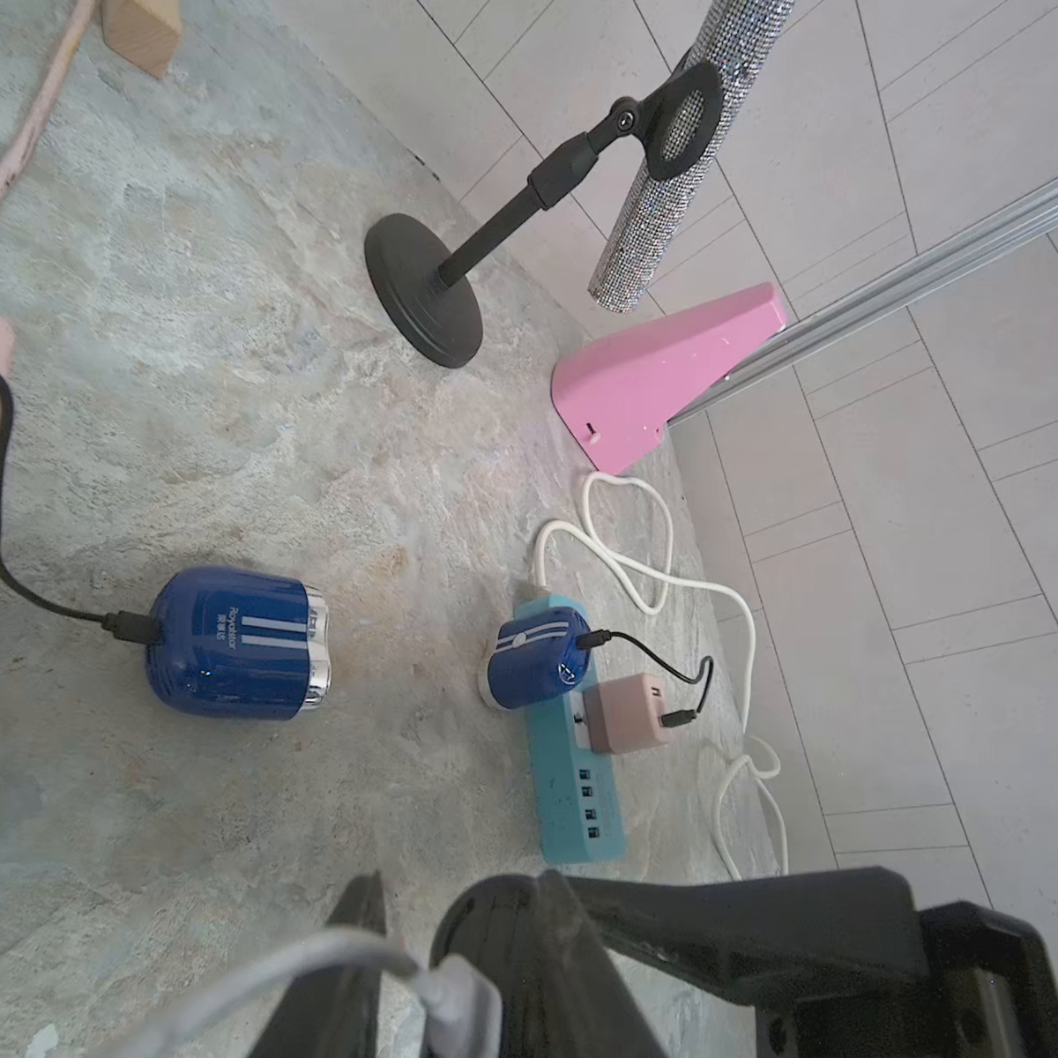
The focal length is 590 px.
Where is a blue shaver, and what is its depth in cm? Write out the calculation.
Location: (240, 659)
Opposite edges: (161, 639), (326, 646)
Size in the image = √((326 − 161)² + (646 − 639)²) = 165 px
Real size ≈ 6.1 cm
Distance = focal length × real size ÷ size in the image = 590 × 6.1 ÷ 165 = 21.8 cm
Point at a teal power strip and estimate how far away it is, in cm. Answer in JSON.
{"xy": [569, 773], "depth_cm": 37.0}
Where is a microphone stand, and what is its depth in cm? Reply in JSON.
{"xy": [428, 299], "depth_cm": 45.3}
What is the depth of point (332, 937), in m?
0.075
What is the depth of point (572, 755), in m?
0.374
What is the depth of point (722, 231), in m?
0.696
